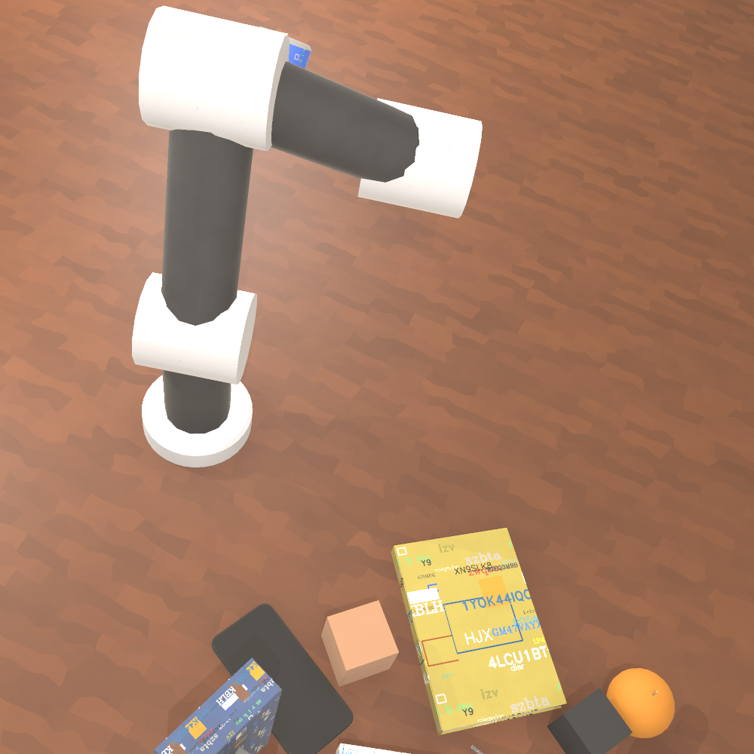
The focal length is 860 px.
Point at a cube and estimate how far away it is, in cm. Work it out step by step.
Location: (359, 642)
Endpoints: (348, 610), (370, 675)
Span in the image = √((370 - 348)² + (675 - 610)²) = 69 px
Actual span ≈ 7.1 cm
Distance = focal length × actual span / span in the image = 860 × 7.1 / 69 = 88.5 cm
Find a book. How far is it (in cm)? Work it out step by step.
Location: (475, 630)
Endpoints: (455, 536), (502, 720)
Span in the image = √((502 - 455)² + (720 - 536)²) = 190 px
Actual span ≈ 20.5 cm
Distance = focal length × actual span / span in the image = 860 × 20.5 / 190 = 92.8 cm
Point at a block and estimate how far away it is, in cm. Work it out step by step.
Location: (590, 726)
Endpoints: (563, 749), (616, 710)
Span in the image = √((616 - 563)² + (749 - 710)²) = 66 px
Actual span ≈ 6.9 cm
Distance = focal length × actual span / span in the image = 860 × 6.9 / 66 = 89.9 cm
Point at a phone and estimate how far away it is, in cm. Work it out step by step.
Location: (295, 672)
Endpoints: (238, 620), (327, 744)
Span in the image = √((327 - 238)² + (744 - 620)²) = 153 px
Actual span ≈ 15.5 cm
Distance = focal length × actual span / span in the image = 860 × 15.5 / 153 = 87.1 cm
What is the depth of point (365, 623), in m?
0.879
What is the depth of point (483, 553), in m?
0.989
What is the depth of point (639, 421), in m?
1.158
